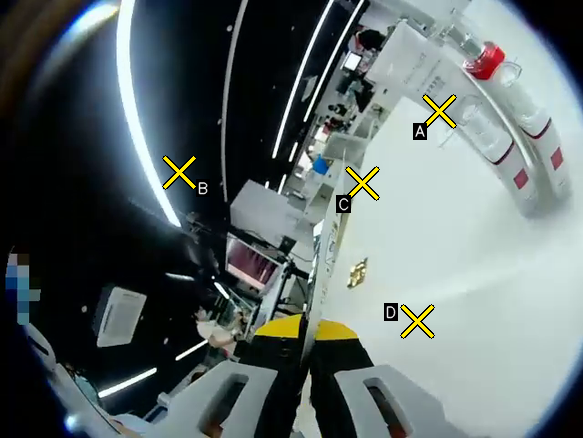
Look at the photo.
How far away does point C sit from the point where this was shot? about 73.3 cm
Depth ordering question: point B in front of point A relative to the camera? no
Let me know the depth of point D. about 18.4 cm
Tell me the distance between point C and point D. about 63.0 cm
